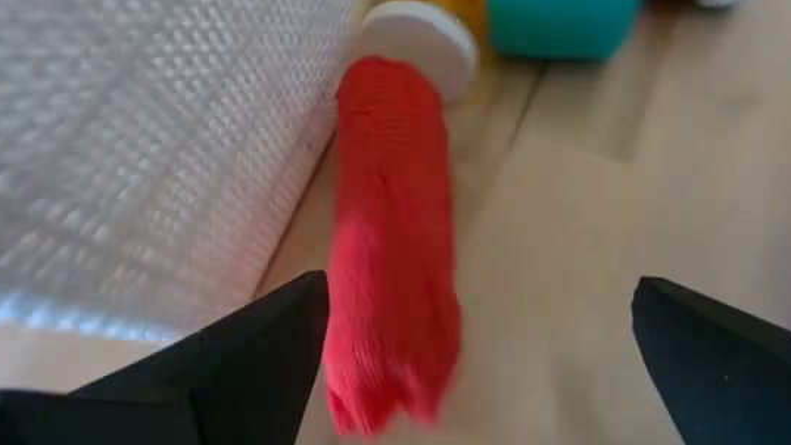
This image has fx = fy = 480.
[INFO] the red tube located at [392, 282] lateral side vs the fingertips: Left
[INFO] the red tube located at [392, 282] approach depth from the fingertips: 2.2 cm
